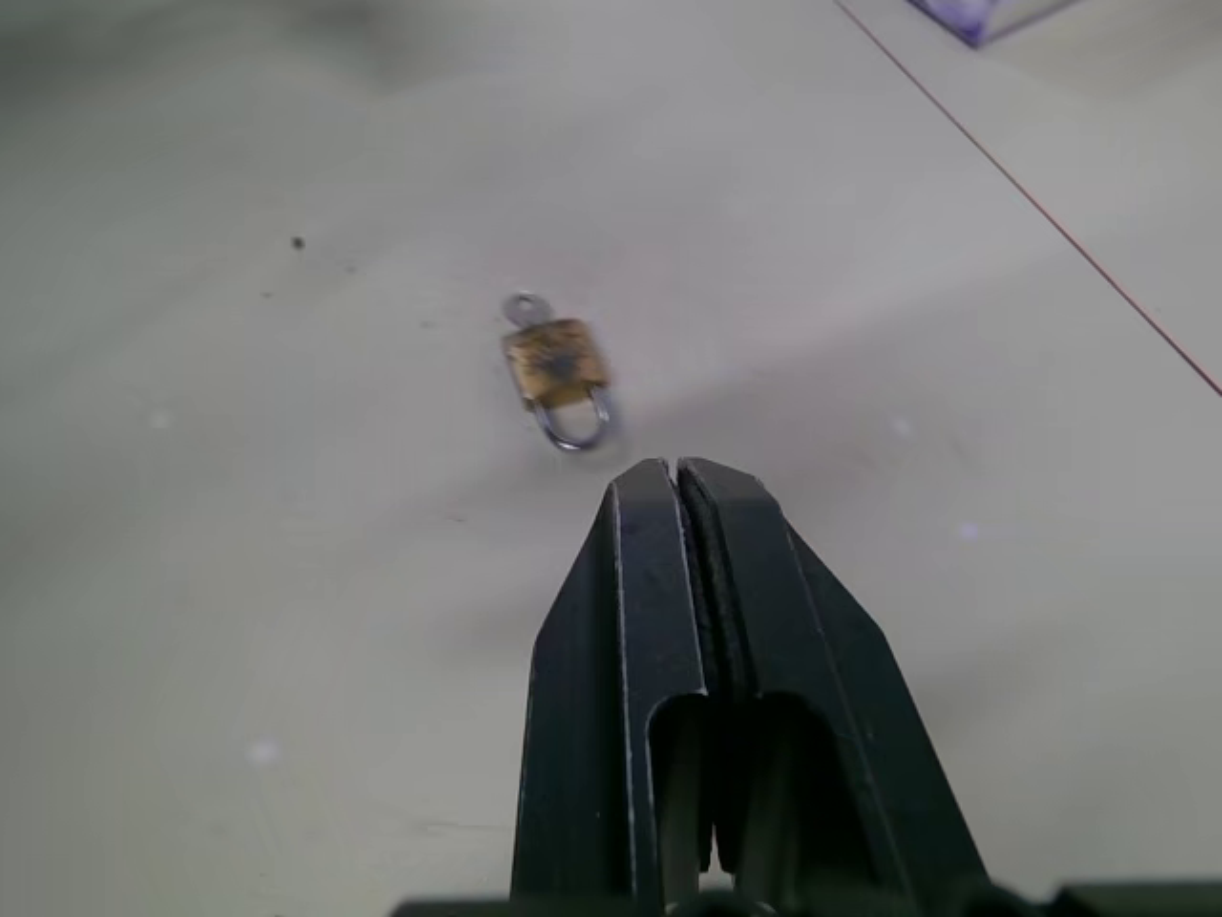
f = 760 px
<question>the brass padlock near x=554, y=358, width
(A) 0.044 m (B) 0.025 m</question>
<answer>(B)</answer>
